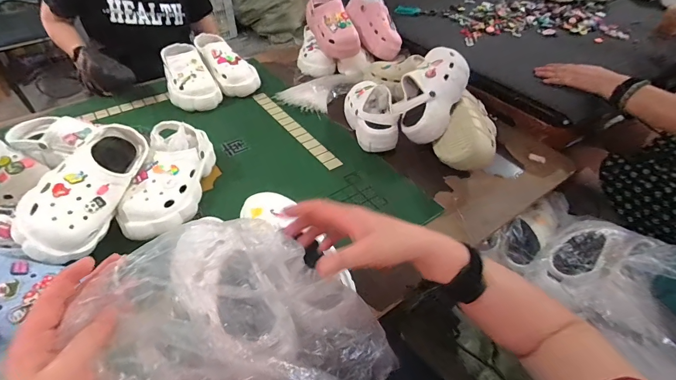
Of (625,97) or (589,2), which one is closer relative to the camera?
(625,97)

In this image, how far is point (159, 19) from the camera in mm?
1215

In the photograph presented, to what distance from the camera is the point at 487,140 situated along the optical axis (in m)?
0.72

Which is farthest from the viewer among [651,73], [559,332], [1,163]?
[651,73]

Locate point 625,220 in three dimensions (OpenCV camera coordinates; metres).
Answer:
(0.817, 0.087, 0.973)

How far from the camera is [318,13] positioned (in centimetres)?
106.6

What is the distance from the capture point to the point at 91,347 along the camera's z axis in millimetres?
284

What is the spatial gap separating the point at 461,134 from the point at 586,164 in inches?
21.98

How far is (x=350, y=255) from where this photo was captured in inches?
13.05

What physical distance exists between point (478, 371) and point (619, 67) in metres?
1.34

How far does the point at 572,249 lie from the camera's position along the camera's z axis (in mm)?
635

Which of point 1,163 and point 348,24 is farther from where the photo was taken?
point 348,24

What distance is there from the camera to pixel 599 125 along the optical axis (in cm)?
96.2

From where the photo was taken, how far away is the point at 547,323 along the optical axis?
383 millimetres

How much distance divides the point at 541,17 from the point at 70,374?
160.2cm

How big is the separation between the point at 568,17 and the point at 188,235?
1.53m

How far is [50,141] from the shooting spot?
698 millimetres

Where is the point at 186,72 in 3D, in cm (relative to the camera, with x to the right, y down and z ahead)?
(-41.7, -32.4, 94.4)

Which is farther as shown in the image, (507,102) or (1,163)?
(507,102)

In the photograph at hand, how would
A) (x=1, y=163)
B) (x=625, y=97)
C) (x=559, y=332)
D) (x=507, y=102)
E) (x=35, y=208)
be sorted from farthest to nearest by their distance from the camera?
(x=507, y=102)
(x=625, y=97)
(x=1, y=163)
(x=35, y=208)
(x=559, y=332)

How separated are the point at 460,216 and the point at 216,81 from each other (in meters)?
0.76

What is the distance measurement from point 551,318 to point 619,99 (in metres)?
0.73

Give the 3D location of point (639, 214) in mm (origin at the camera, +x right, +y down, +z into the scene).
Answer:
(829, 67, 942)
